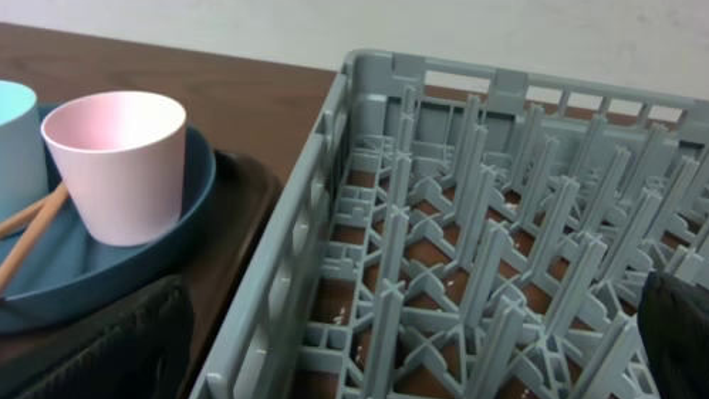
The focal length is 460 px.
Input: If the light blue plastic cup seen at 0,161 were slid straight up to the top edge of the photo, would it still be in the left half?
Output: yes
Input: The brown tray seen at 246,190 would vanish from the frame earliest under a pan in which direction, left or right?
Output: right
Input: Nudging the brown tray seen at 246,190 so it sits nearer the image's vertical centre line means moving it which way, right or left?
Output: right
